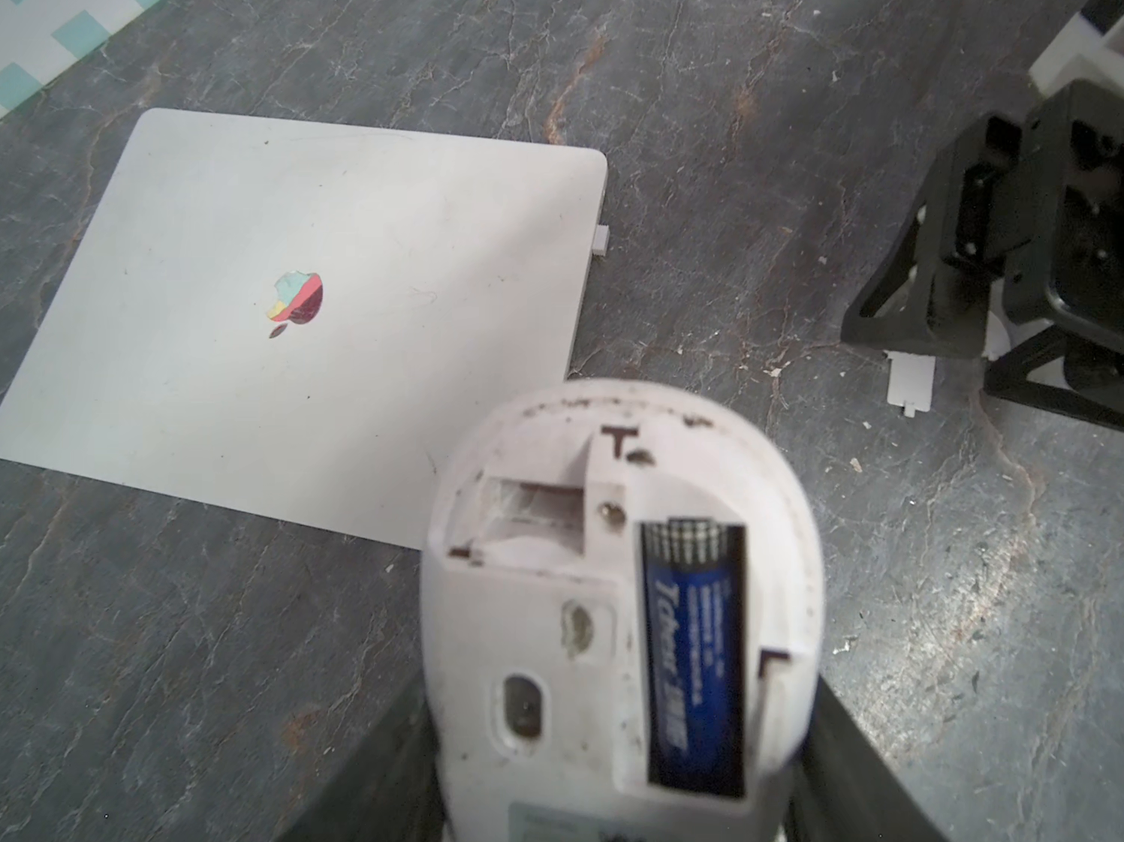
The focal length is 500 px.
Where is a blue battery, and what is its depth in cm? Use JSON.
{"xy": [691, 548], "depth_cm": 6.7}
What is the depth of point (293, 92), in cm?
33.2
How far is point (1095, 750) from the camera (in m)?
0.20
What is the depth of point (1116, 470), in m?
0.22
